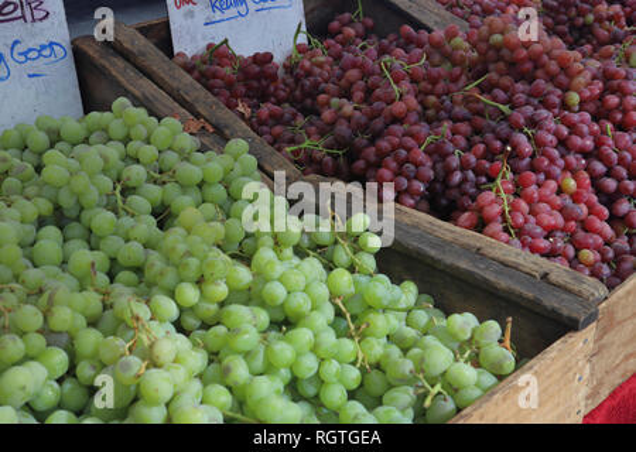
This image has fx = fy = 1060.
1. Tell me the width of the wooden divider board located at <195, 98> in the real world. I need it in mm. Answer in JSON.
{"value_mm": 25}
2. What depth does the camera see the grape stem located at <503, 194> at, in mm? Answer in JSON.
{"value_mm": 902}
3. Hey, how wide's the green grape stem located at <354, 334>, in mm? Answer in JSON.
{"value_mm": 13}
